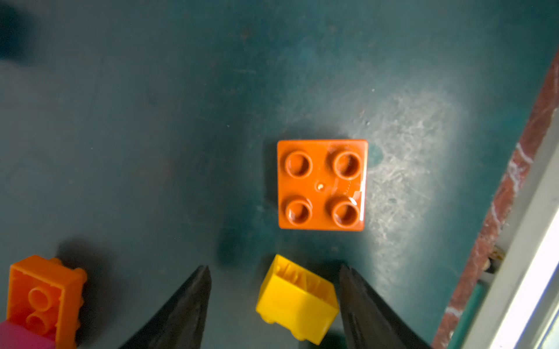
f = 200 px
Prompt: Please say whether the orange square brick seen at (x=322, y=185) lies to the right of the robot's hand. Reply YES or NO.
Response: YES.

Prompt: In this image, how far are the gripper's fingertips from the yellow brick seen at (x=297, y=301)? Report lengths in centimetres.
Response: 1.8

